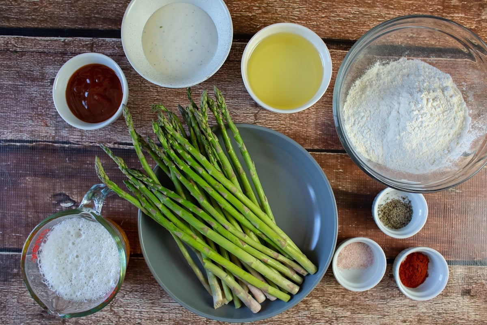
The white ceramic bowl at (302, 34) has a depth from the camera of forty-seven centimetres.
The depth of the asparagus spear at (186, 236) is forty-three centimetres.
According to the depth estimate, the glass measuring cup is forty-four centimetres from the camera.
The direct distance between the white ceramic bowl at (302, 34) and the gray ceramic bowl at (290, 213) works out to nineteen centimetres.
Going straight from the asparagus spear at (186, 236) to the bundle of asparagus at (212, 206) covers four centimetres.
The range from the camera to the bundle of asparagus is forty-five centimetres.
